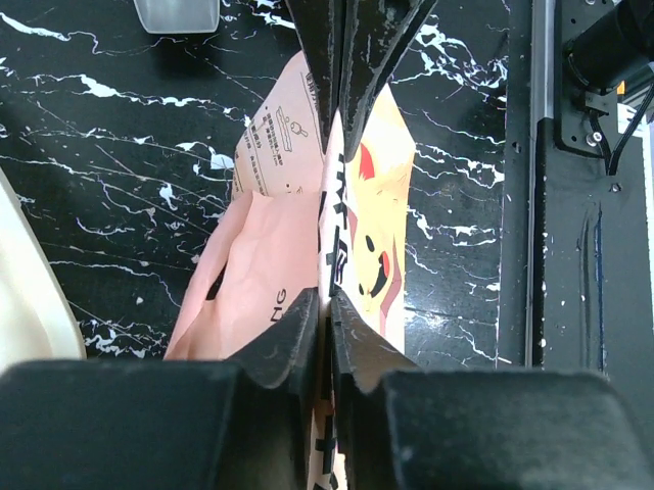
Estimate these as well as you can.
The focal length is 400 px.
the spot at pixel [524, 196] distance from lens: 0.39 m
the spot at pixel [305, 215] ↔ the spot at pixel [524, 196] distance: 0.28 m
camera range to the spot at pixel [308, 84]: 0.21 m
sensor-to-spot at pixel [283, 26] distance: 0.35 m
line length the spot at pixel [308, 84] to the spot at pixel [283, 26]: 0.19 m
range the spot at pixel [211, 302] to the spot at pixel [374, 290]: 0.08 m
closer one (the spot at pixel [468, 191], the spot at pixel [211, 302]): The spot at pixel [211, 302]
depth at the spot at pixel [374, 290]: 0.21 m
